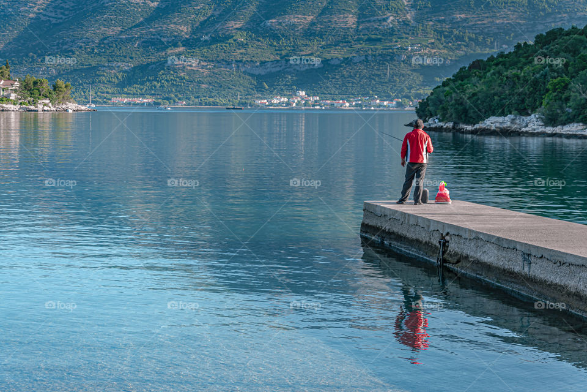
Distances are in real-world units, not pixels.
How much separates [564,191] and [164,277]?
79.8ft

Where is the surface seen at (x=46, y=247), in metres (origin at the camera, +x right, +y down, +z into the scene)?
(-6.51, 1.36, 19.16)

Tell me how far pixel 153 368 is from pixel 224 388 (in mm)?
1244

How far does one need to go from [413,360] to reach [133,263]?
346 inches

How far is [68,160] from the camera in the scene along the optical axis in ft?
164

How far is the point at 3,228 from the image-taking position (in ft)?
72.0

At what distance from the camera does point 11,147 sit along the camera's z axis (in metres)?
61.7

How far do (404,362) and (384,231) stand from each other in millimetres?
10386

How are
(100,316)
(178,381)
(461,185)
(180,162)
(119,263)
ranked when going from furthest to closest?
(180,162) → (461,185) → (119,263) → (100,316) → (178,381)

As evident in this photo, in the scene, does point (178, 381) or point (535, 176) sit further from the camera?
point (535, 176)

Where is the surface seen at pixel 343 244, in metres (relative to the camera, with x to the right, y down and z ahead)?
(1.43, 1.37, 20.58)

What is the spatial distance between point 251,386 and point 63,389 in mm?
2438

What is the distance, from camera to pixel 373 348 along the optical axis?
1123 centimetres

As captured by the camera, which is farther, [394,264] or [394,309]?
[394,264]

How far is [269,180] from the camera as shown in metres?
38.2

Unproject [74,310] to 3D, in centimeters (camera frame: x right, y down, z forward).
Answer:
(-397, 207, 1323)

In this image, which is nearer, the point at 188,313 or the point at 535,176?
the point at 188,313

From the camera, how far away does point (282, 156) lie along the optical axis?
58.1 metres

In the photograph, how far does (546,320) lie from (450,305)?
6.15 ft

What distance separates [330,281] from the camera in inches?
629

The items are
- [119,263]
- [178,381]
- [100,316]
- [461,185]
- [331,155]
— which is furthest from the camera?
[331,155]

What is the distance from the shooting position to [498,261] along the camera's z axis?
15508mm

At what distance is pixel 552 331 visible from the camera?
12391 mm
